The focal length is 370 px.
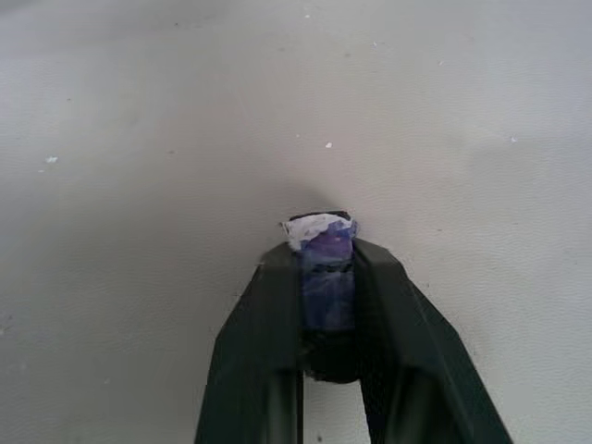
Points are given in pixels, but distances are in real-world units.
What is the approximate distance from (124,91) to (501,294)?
0.448 feet

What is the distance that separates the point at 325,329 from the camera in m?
0.079

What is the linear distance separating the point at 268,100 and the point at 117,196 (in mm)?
58

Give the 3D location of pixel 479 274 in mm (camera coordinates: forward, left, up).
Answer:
(110, -57, -16)

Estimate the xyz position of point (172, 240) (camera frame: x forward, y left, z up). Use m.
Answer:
(0.109, 0.035, -0.006)

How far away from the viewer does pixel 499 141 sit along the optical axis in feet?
0.401

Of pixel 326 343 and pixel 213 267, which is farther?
pixel 213 267

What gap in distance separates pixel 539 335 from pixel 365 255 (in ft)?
0.221

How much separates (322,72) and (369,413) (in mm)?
106

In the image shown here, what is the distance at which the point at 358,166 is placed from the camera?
0.119 meters

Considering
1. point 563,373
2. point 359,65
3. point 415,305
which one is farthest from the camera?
point 359,65

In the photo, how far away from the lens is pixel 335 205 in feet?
0.375

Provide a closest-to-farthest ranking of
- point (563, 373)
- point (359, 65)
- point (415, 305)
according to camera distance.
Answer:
point (415, 305)
point (563, 373)
point (359, 65)

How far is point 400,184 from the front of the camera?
0.118m

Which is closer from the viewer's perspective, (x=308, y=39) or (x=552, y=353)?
(x=552, y=353)

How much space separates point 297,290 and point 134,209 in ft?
0.217

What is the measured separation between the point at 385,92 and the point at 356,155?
0.027 meters

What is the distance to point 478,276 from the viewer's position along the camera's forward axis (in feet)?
0.360

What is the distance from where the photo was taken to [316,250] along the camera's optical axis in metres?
0.085

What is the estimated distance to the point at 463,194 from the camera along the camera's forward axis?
0.117 metres

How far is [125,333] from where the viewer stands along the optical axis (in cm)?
10.1

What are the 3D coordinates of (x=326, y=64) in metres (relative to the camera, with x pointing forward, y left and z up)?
(0.129, -0.013, 0.055)

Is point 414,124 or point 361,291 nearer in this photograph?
point 361,291
